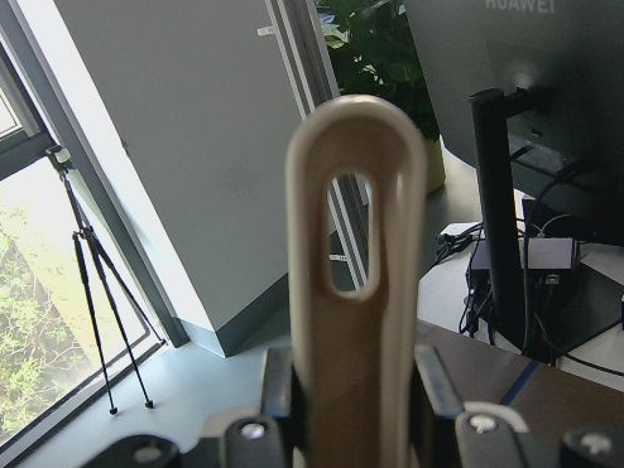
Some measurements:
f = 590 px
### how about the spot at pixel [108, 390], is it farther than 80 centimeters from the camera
yes

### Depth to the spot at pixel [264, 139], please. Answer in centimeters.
approx. 196.5 centimeters

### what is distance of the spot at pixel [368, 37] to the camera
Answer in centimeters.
approx. 214.6 centimeters

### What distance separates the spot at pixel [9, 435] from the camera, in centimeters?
approx. 194.0 centimeters

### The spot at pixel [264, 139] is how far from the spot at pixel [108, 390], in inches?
approx. 40.0 inches

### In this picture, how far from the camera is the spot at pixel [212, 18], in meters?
approx. 1.731 meters

